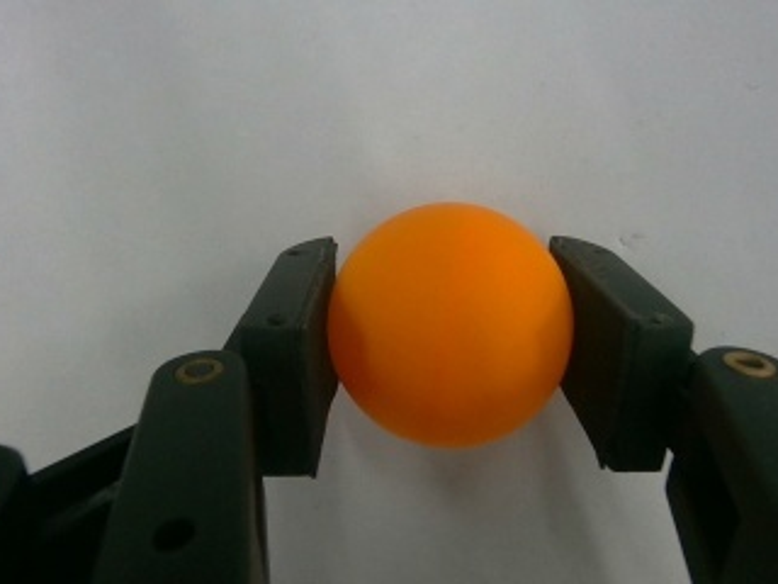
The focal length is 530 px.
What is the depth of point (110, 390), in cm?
11.1
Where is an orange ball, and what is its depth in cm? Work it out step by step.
Pixel: (450, 322)
Opposite edges: (329, 323), (572, 323)
Span in the image = 572 - 329 = 243 px
Physical span ≈ 3.9 cm
Distance = focal length × physical span / span in the image = 530 × 3.9 / 243 = 8.5 cm
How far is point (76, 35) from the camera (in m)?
0.12
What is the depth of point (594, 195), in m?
0.11
